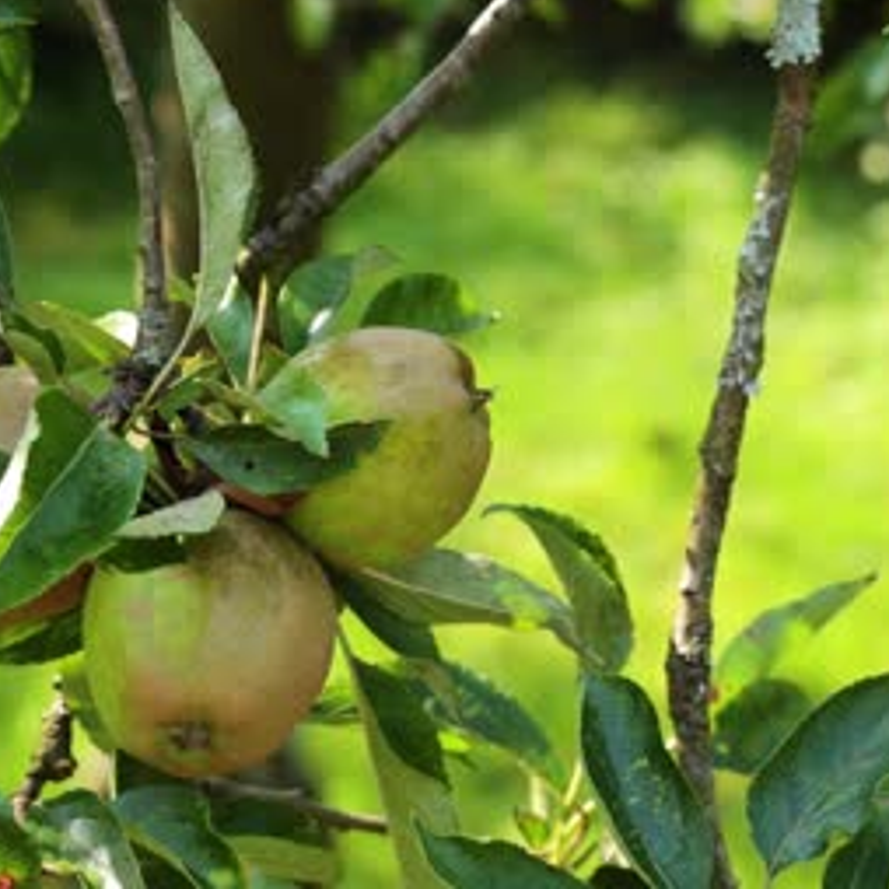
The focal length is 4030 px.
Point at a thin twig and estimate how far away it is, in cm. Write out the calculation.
Position in the image: (302, 806)
Edges: (208, 782), (386, 831)
Span in pixels = √((386 - 208)² + (831 - 782)²) = 185 px
Real span ≈ 5.0 cm
Depth = focal length × real span / span in pixels = 4030 × 5.0 / 185 = 108.9 cm
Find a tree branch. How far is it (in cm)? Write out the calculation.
Position in the image: (47, 757)
Edges: (22, 820), (61, 684)
Span in pixels = √((61 - 22)² + (820 - 684)²) = 141 px
Real span ≈ 3.5 cm
Depth = focal length × real span / span in pixels = 4030 × 3.5 / 141 = 100.0 cm
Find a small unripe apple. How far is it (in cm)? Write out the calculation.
Position in the image: (211, 649)
Edges: (110, 733), (313, 558)
Span in pixels = √((313 - 110)² + (733 - 558)²) = 268 px
Real span ≈ 6.1 cm
Depth = focal length × real span / span in pixels = 4030 × 6.1 / 268 = 91.7 cm
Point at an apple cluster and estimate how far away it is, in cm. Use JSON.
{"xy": [253, 568], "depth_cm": 91.6}
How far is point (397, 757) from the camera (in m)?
1.002
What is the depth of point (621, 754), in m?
0.938
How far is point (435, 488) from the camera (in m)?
0.930
